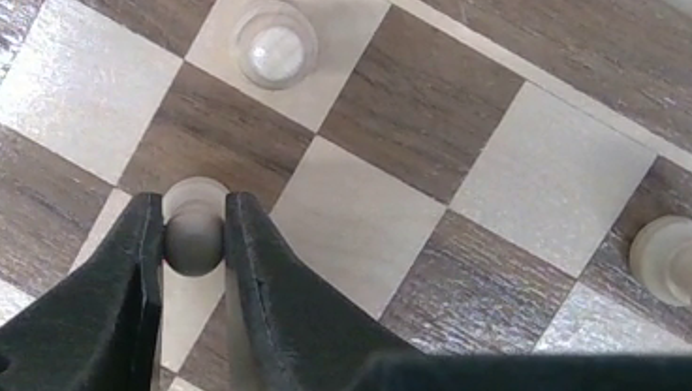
Depth reading at the light pawn at (194, 203), in centimeters? A rough figure will do. Seen from the camera, the light pawn at (194, 203) lies at a depth of 15 centimetres.
What's the range from the camera to point (465, 162), in centimeters? A rough figure will do. The distance from the camera to point (465, 162) is 17 centimetres.
How far from the camera would you say point (570, 234) is, in centimeters? A rough figure will do. The estimated depth of point (570, 234) from the camera is 18 centimetres.
Can you tell how far point (489, 46) is from the camera, in centimeters? A rough figure will do. The estimated depth of point (489, 46) from the camera is 17 centimetres.
Tell me the distance from the viewpoint to point (491, 207). Use centimeters. A rough figure will do. From where the picture was taken, point (491, 207) is about 17 centimetres away.
